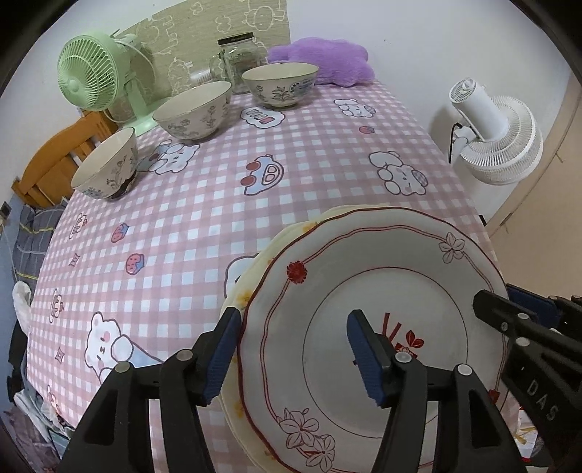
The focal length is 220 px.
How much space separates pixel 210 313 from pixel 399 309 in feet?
0.466

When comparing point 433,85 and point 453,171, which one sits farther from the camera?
point 433,85

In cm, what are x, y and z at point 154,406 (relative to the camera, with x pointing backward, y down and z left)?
(-12.9, 13.0, 11.8)

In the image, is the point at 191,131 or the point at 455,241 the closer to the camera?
the point at 455,241

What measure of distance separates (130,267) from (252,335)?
7.09 inches

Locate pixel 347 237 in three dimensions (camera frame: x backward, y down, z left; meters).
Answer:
(-0.134, -0.010, -0.033)

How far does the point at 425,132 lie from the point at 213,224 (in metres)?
0.342

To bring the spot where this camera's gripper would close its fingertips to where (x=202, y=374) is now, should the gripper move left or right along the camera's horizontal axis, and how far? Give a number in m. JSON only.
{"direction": "left", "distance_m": 0.033}

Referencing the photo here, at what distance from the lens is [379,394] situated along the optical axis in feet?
0.208

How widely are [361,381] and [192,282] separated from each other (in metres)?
0.155

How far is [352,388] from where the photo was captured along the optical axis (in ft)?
0.369

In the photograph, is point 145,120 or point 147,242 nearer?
point 147,242

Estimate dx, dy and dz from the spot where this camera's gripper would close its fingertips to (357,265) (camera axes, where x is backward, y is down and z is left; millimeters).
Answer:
(-9, -28, -41)

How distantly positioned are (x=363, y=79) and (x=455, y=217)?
362mm

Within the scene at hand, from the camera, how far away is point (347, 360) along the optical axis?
12.1 centimetres

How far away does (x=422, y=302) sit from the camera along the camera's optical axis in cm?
13.1

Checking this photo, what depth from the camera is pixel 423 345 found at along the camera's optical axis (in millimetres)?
119

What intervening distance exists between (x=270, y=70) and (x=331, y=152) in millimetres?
230

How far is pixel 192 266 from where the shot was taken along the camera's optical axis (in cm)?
19.0

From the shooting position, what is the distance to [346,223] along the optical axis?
0.135 m

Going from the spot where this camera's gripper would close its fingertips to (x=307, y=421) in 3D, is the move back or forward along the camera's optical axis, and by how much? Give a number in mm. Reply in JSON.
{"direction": "back", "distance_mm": 30}

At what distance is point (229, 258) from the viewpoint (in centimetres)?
19.1

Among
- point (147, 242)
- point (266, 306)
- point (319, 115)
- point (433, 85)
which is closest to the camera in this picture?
point (266, 306)

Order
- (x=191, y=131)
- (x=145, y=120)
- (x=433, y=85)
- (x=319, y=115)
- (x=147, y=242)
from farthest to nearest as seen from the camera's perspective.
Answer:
(x=433, y=85), (x=145, y=120), (x=319, y=115), (x=191, y=131), (x=147, y=242)

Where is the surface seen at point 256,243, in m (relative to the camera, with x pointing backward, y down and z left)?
(-0.195, -0.009, 0.032)

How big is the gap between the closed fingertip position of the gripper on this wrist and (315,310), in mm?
14

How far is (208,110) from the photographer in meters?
0.231
